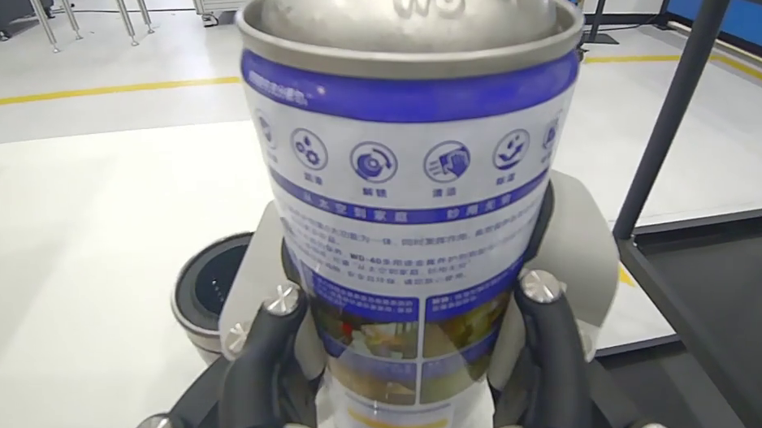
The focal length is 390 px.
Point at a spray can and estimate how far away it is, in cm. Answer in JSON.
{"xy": [409, 82], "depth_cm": 5.3}
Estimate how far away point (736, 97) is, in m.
1.80
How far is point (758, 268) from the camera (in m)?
0.50
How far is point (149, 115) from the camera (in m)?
1.79
